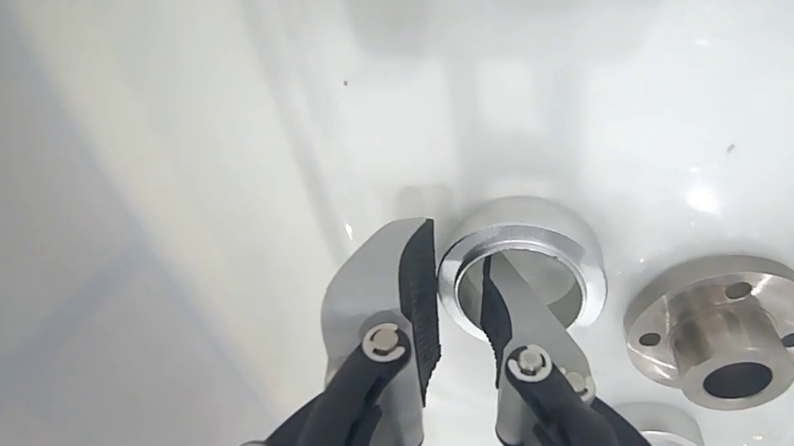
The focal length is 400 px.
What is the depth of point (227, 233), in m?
0.140
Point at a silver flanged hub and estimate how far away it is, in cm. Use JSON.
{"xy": [723, 331], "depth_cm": 10.9}
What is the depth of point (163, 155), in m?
0.124
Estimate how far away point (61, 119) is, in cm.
11.7
